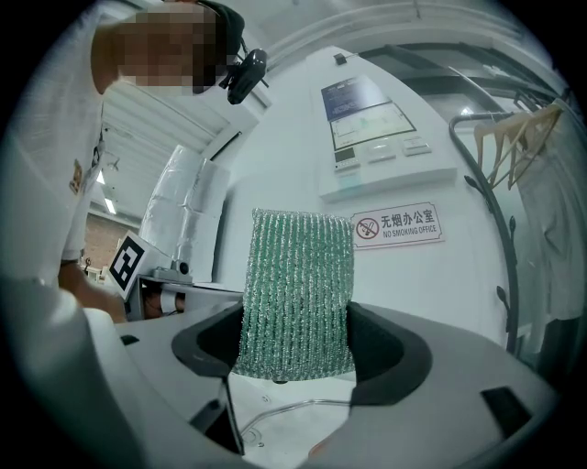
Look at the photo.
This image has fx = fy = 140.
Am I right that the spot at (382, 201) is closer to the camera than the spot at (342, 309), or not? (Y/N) N.
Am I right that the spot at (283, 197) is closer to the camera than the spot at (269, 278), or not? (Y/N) N.
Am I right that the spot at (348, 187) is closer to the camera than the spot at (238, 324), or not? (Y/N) N.
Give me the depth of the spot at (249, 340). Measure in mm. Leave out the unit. 67
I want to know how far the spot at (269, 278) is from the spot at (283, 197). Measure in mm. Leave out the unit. 542
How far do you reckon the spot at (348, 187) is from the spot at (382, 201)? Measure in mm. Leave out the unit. 109
